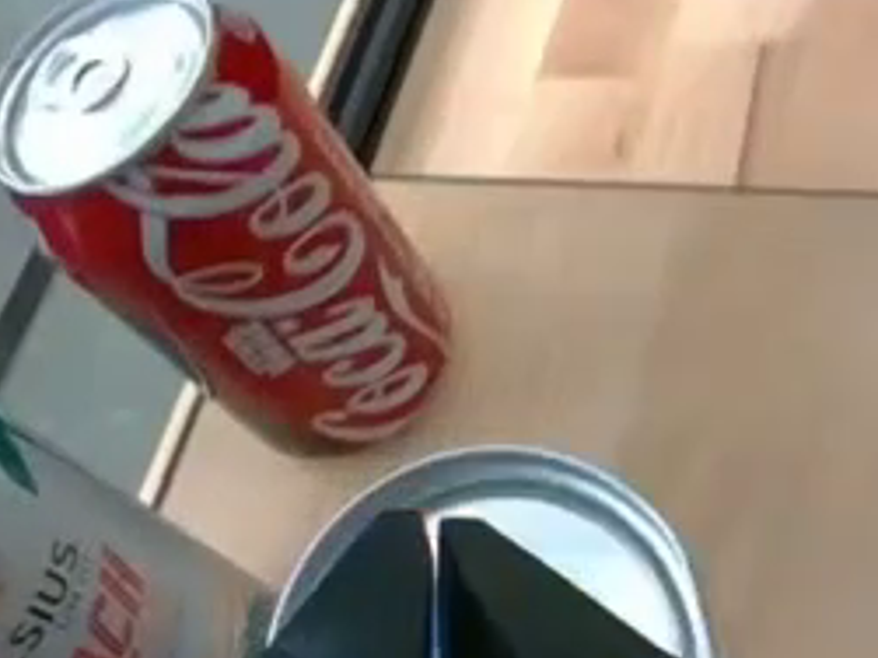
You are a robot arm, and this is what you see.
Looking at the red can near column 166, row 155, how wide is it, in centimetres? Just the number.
5.9

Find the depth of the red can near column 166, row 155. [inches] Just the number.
8.2

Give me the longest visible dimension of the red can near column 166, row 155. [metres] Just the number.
0.126

